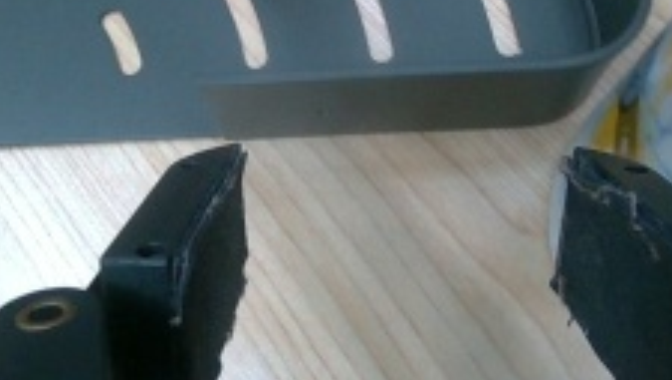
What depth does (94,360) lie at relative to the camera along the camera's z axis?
6.3cm

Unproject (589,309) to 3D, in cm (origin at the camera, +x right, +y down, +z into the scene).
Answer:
(3.7, 1.7, 9.5)

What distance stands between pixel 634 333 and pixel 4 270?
0.583 feet

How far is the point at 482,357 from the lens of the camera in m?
0.18

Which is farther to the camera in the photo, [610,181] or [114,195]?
[114,195]

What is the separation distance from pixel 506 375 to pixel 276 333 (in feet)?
0.21

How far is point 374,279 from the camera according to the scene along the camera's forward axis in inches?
7.47

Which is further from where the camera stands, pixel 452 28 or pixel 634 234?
pixel 452 28

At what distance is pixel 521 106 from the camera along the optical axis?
0.601 ft

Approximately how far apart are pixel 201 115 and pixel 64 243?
57 mm

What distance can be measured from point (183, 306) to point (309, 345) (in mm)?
116

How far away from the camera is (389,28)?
0.687 feet

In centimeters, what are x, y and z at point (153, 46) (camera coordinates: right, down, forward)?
(-6.0, -4.7, 21.1)

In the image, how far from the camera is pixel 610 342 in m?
0.09

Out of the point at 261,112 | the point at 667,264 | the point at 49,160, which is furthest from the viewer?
the point at 49,160

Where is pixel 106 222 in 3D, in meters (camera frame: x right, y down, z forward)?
(-0.070, 0.010, 0.198)

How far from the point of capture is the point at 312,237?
0.19 m

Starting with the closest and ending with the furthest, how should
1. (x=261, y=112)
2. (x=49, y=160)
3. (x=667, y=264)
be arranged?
(x=667, y=264) → (x=261, y=112) → (x=49, y=160)

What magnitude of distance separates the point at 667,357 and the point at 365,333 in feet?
0.38

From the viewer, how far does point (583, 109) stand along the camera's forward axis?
0.20 metres

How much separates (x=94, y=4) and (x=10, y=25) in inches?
1.14

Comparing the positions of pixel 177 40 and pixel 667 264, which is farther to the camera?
pixel 177 40

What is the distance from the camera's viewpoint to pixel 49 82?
0.688ft
